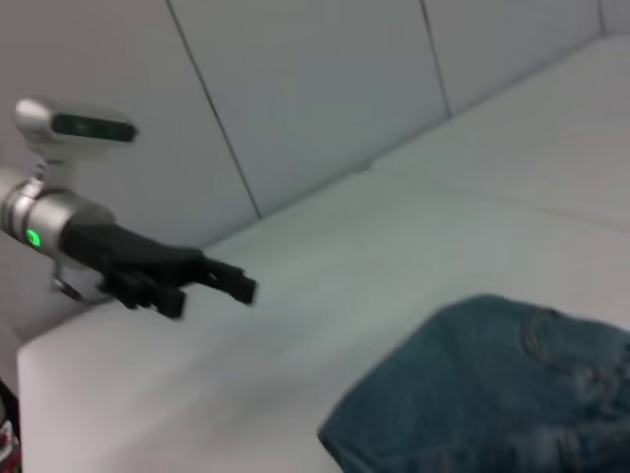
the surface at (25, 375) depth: 74.4 cm
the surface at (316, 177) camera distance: 96.5 cm
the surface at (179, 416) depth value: 55.2 cm
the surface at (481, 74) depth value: 104.6 cm
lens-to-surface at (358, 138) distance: 97.6 cm
